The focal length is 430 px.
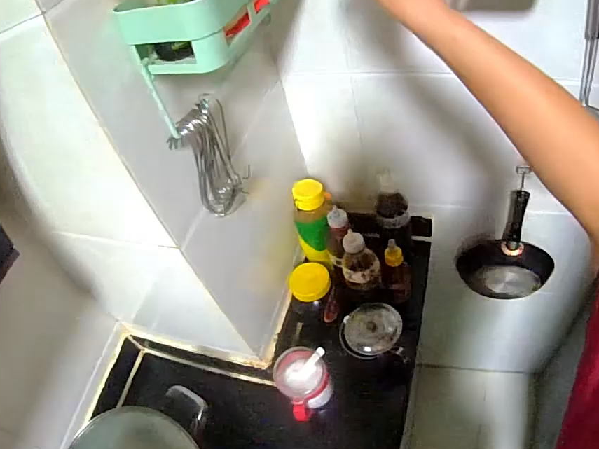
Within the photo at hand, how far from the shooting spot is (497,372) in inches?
54.49

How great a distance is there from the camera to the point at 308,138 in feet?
2.58

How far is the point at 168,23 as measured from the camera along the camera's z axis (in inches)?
12.27

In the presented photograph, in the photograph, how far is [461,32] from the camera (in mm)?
289

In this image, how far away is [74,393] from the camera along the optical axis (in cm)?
68.9

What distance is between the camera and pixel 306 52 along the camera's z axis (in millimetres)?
646

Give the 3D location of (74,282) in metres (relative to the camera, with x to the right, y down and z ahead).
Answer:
(-0.419, 0.110, 0.718)

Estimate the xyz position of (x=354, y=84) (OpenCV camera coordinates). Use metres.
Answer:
(0.090, -0.230, 0.683)

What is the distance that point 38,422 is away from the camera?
1.976ft

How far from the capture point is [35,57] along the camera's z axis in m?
0.31

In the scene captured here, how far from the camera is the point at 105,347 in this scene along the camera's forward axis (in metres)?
0.77
